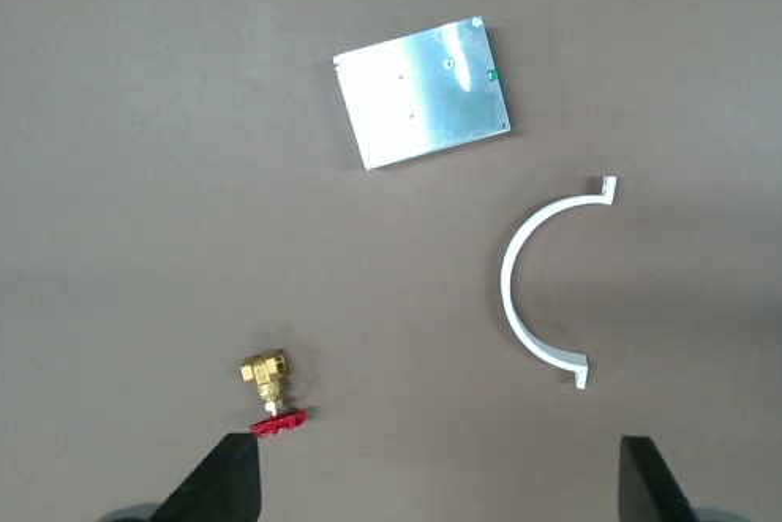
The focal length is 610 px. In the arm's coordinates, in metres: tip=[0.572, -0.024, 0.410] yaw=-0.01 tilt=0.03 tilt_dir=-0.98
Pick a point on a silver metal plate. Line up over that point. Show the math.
Silver metal plate: at (421, 92)
Going straight down, the gripper lands at: (459, 253)
Error right in the picture ≈ -0.028 m
Error up in the picture ≈ 0.145 m
Picture right, in the arm's axes = (cos(yaw), sin(yaw)) = (cos(-0.01), sin(-0.01)) = (1.000, -0.010)
Picture up, in the arm's axes = (-sin(yaw), cos(yaw)) = (0.010, 1.000)
Move = error right * picture right + error up * picture up = -0.028 * (1.000, -0.010) + 0.145 * (0.010, 1.000) = (-0.027, 0.145) m
New position = tip + move = (0.572, -0.024) + (-0.027, 0.145) = (0.545, 0.121) m
Length of the move = sqrt((-0.027)^2 + 0.145^2) = 0.147 m
Lined up before the move (within 0.02 m)? 0.147 >= 0.02, so no
